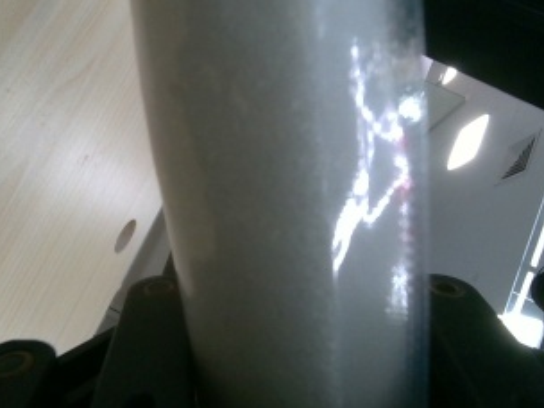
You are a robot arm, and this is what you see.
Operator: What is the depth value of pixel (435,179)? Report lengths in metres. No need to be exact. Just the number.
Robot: 3.6
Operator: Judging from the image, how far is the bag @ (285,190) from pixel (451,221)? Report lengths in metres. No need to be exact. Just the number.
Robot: 3.6
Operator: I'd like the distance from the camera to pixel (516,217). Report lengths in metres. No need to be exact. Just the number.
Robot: 3.0
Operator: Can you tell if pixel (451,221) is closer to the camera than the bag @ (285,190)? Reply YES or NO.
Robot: NO
